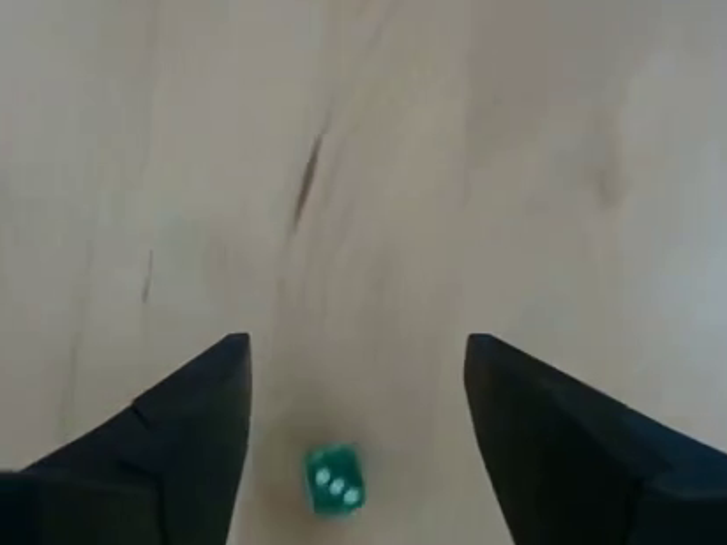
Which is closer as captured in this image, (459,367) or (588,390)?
(588,390)

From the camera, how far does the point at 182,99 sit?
0.553ft

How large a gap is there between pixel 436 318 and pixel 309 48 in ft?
0.315

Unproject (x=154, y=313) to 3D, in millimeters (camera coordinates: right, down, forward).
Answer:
(-60, 12, 157)

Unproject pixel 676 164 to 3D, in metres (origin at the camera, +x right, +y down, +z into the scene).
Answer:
(0.113, -0.039, 0.220)

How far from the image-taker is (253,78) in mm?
176

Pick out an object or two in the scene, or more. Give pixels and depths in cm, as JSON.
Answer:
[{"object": "tiny green die", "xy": [334, 478], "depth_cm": 16.0}]

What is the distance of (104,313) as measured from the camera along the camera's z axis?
15.3 centimetres

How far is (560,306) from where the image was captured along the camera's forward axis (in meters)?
0.197

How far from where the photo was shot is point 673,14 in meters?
0.231

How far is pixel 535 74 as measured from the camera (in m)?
0.208

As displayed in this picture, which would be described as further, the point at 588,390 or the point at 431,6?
the point at 431,6

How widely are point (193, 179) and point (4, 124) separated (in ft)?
0.182

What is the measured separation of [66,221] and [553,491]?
0.139 metres

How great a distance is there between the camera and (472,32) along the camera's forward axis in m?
0.203

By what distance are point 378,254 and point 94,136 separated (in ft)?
0.303

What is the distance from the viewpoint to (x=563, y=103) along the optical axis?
0.687 ft

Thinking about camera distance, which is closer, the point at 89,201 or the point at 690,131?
the point at 89,201
